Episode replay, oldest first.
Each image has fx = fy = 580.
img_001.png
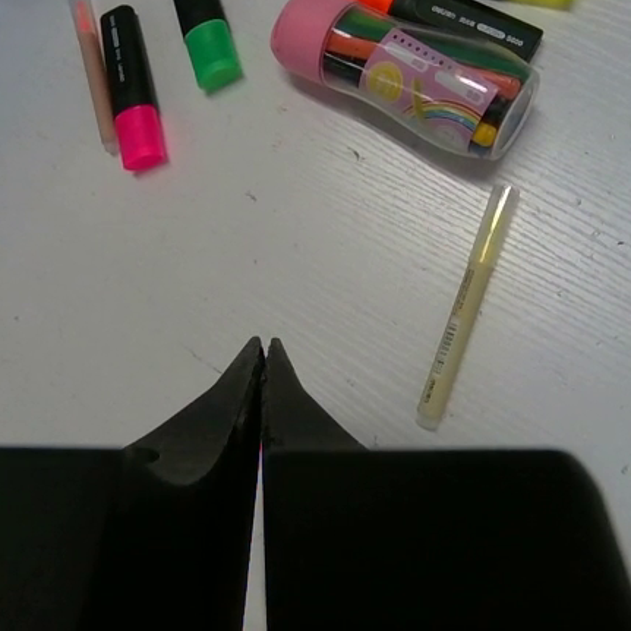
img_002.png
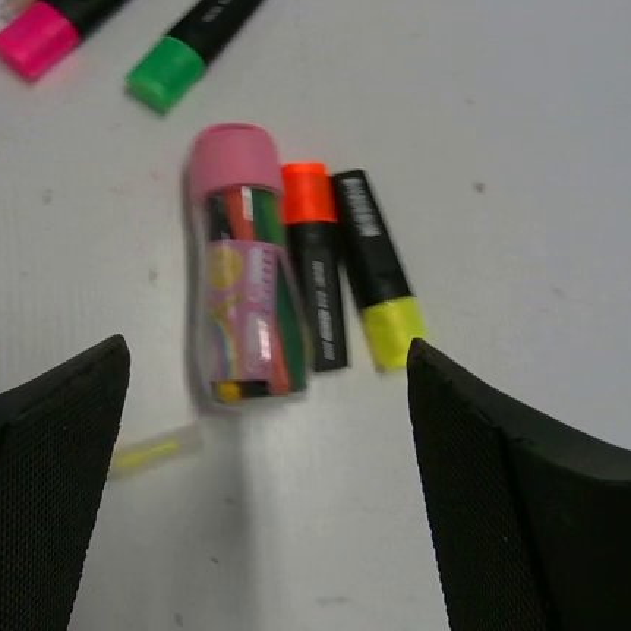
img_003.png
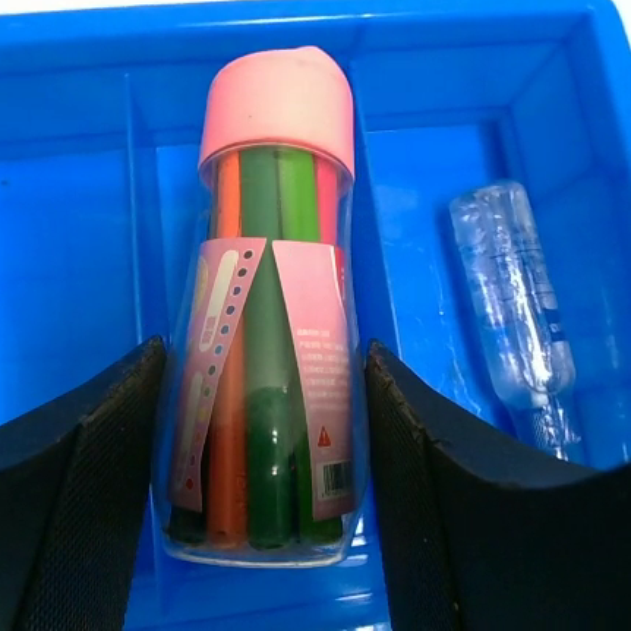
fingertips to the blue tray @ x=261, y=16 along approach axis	107 millimeters.
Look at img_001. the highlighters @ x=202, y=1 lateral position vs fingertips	Left: 45 millimeters.
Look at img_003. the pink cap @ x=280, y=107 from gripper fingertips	62 millimeters.
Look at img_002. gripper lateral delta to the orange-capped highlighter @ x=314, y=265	Right: 18 millimeters.
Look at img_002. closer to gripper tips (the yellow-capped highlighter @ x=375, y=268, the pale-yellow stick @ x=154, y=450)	The pale-yellow stick.
